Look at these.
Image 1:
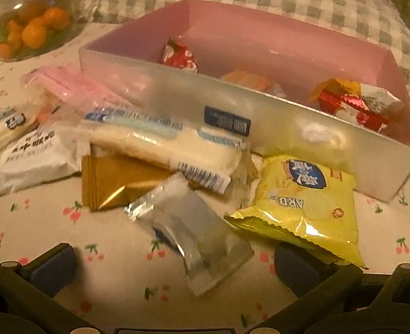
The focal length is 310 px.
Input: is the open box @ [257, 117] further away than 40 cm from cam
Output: no
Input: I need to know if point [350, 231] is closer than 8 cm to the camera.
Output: no
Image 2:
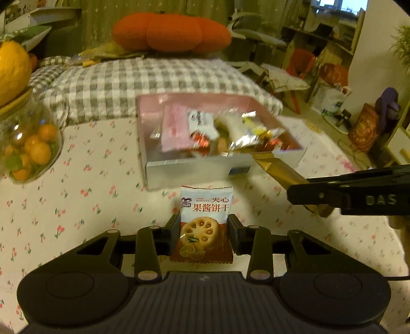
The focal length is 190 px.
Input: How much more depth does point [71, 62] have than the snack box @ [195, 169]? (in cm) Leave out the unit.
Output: 15.0
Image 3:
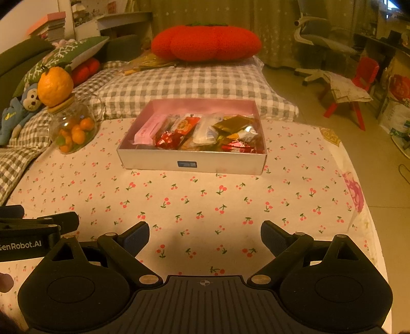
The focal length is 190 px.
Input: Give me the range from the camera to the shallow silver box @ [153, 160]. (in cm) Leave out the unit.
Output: 31.3
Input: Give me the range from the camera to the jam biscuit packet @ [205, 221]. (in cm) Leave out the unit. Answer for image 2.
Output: 15.2
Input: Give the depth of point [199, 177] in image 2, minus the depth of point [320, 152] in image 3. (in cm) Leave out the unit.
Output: -10.3
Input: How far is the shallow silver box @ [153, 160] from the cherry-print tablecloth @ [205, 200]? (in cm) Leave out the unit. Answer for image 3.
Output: 11.1
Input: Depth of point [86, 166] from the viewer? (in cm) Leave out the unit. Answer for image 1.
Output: 17.3
